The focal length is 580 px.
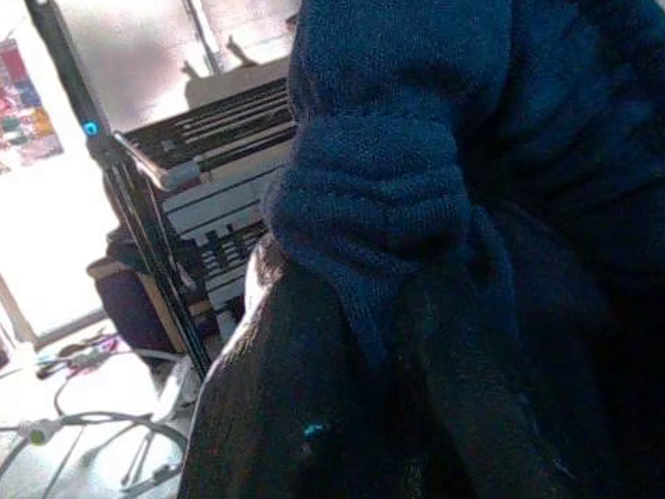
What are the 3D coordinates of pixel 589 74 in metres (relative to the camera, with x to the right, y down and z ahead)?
(0.040, -0.027, 0.088)

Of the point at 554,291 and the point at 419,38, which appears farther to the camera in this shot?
the point at 554,291

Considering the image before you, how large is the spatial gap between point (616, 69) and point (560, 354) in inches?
1.87

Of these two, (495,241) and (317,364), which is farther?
(495,241)

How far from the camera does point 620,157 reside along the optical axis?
0.09 meters

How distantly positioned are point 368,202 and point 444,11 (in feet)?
0.10

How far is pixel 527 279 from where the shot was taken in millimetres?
102

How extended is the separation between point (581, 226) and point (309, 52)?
5.7 centimetres

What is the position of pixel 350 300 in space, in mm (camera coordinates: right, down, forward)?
(2, 6, 71)

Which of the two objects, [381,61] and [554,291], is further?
[554,291]

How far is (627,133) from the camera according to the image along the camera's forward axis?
87mm

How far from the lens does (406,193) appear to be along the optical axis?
2.89 inches

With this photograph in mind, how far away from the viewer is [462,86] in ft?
0.27

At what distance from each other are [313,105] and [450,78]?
0.02 meters

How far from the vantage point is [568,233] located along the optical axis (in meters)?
0.10

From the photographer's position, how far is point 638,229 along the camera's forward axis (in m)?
0.09

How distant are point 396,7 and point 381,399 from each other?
0.05 metres

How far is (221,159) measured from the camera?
0.77 m

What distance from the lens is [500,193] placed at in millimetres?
105

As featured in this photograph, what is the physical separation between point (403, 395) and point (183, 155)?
0.74m

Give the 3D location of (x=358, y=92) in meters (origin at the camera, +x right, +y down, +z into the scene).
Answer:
(0.004, -0.022, 0.078)
